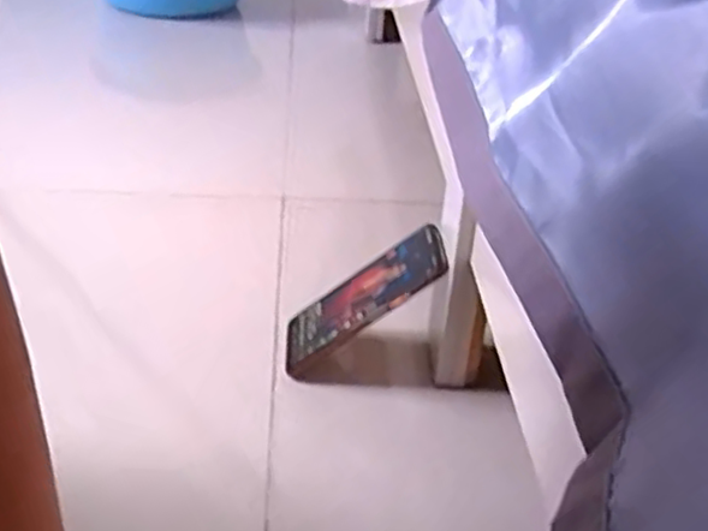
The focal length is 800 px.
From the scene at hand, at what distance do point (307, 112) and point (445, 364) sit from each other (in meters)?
0.984

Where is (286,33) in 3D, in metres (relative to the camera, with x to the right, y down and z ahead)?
(-0.135, -0.467, 1.607)

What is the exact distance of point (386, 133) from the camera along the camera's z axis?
4.716 feet

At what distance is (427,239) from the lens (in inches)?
26.39

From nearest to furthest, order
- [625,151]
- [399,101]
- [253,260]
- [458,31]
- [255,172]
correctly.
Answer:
[625,151], [458,31], [253,260], [399,101], [255,172]

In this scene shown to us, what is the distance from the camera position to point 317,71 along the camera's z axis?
5.121 ft

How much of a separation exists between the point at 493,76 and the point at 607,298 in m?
0.201

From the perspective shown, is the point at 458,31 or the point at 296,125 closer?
the point at 458,31

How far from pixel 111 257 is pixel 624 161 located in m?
0.794

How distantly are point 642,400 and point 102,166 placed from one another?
5.136 ft

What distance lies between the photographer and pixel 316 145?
152.8 cm

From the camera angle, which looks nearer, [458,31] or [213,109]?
[458,31]

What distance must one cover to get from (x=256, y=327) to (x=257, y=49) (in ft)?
2.836

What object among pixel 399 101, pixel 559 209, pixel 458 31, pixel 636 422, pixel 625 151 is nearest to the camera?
pixel 636 422

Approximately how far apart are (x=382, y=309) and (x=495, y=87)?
0.876ft

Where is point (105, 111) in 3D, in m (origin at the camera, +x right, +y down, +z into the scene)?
(-0.511, -0.318, 1.672)

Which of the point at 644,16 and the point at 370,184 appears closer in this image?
the point at 644,16

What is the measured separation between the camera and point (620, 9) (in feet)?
1.002

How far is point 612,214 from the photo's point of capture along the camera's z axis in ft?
0.909

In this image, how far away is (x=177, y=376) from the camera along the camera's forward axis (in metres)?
0.945

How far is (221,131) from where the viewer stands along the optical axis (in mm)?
1627

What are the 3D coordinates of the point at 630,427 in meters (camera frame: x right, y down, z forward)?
(0.082, 0.048, 0.238)

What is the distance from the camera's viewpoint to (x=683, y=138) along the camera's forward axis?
243mm
